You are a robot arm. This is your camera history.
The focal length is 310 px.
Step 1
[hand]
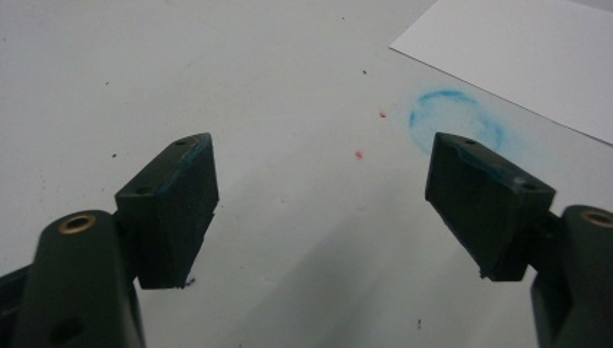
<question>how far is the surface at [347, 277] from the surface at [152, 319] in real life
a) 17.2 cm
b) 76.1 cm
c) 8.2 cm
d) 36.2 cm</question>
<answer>c) 8.2 cm</answer>
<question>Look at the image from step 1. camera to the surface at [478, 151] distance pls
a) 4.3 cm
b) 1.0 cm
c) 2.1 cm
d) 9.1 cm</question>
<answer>d) 9.1 cm</answer>
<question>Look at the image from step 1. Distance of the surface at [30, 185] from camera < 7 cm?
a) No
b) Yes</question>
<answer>a) No</answer>
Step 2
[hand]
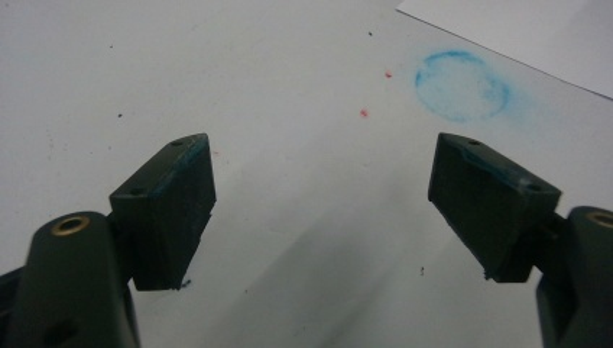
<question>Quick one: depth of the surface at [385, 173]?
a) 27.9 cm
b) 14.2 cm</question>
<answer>b) 14.2 cm</answer>
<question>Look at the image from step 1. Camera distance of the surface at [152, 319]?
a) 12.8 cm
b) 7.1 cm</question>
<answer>a) 12.8 cm</answer>
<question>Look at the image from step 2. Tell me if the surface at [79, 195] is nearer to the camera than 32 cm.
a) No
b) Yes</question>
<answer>b) Yes</answer>
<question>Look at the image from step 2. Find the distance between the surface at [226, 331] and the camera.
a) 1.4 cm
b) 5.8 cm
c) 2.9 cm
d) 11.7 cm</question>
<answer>d) 11.7 cm</answer>
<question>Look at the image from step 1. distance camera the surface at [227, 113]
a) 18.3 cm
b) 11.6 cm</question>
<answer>a) 18.3 cm</answer>
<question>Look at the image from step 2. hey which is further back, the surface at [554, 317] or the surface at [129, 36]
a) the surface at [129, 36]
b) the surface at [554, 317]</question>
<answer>a) the surface at [129, 36]</answer>
